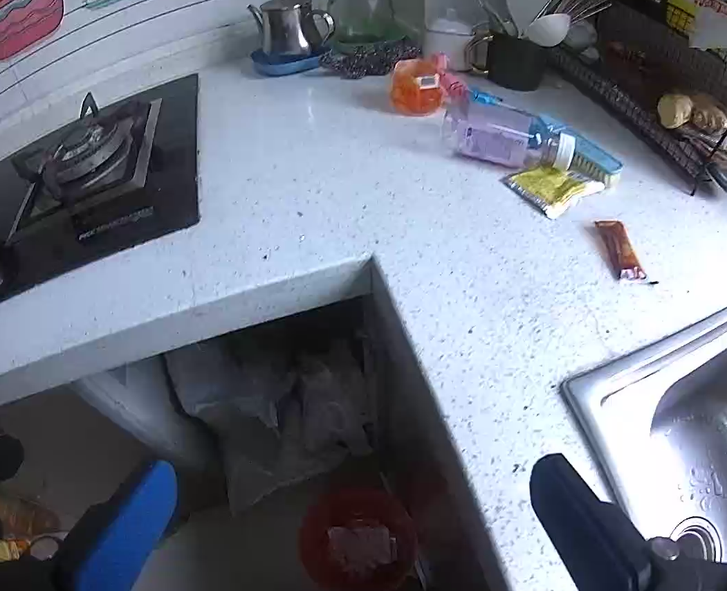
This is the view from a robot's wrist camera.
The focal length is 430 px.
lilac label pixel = 497,137
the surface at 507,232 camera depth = 31.7 cm
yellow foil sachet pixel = 549,189
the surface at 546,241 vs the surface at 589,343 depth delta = 6.1 cm
